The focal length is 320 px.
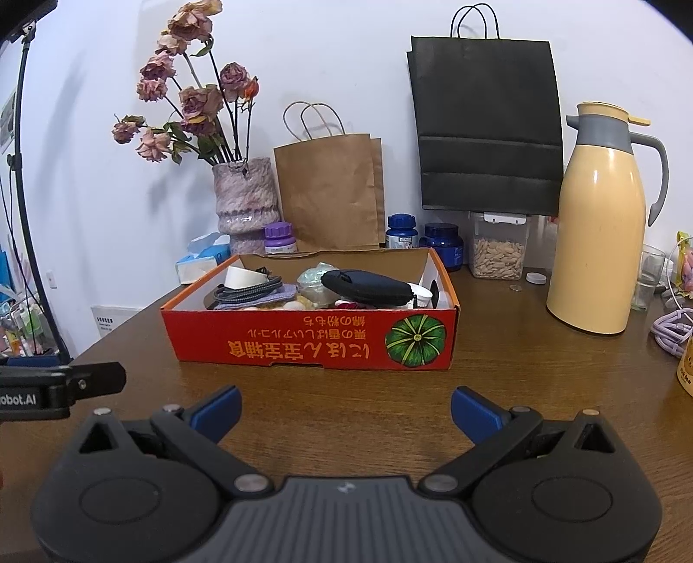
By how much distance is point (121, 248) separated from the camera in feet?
2.81

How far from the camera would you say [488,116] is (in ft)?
1.38

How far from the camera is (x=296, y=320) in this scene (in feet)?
1.01

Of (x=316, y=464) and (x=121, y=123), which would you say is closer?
(x=316, y=464)

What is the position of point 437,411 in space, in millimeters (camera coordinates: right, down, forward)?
(79, 87, 267)

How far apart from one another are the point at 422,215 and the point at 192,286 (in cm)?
46.1

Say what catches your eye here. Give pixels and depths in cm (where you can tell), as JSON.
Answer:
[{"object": "red box", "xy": [312, 341], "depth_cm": 31.8}, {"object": "black stand pole", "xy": [21, 195]}]

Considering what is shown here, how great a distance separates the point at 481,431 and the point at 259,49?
800 millimetres

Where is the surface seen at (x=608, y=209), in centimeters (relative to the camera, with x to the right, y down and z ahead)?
(32.0, -12.6, 28.2)

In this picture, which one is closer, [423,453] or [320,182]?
[423,453]

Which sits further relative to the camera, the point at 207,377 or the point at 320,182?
the point at 320,182

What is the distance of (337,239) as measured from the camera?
1.983 ft

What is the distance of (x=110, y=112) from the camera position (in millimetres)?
651

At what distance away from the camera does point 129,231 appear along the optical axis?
81.9 cm

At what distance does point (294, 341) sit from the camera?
32.1cm

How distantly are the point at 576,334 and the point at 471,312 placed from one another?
15.7 centimetres

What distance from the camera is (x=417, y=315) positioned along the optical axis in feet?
0.95

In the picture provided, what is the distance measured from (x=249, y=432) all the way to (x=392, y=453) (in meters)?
0.12
